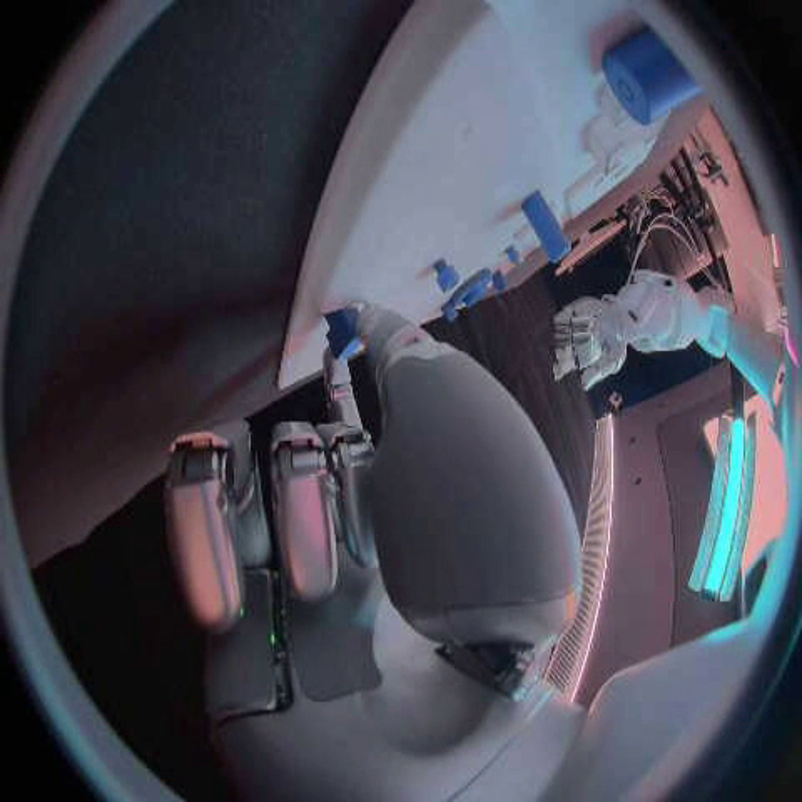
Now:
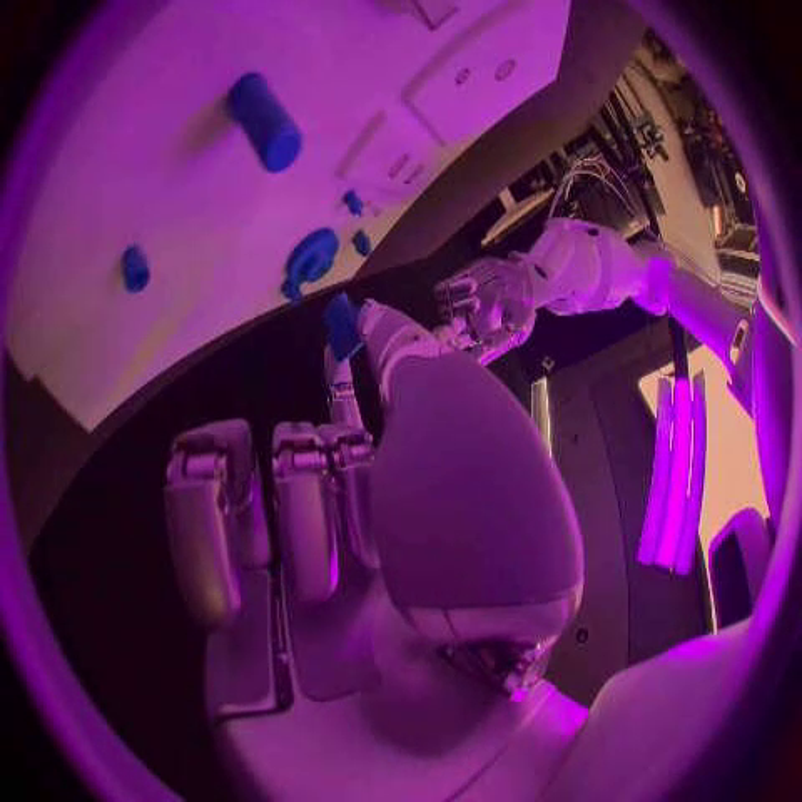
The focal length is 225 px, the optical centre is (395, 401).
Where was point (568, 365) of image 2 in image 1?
[636, 403]
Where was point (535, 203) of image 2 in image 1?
[609, 234]
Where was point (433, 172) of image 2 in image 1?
hidden
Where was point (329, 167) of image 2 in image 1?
[517, 232]
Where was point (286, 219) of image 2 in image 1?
[481, 260]
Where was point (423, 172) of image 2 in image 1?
hidden
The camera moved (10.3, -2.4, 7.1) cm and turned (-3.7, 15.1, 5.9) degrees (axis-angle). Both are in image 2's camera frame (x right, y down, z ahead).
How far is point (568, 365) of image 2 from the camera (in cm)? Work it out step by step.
Same point in image 1: (636, 403)
Lens distortion: too large to triangulate
Depth ~ 241.5 cm
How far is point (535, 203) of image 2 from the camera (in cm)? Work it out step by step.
Same point in image 1: (609, 234)
Lens distortion: too large to triangulate
Depth ~ 107.2 cm
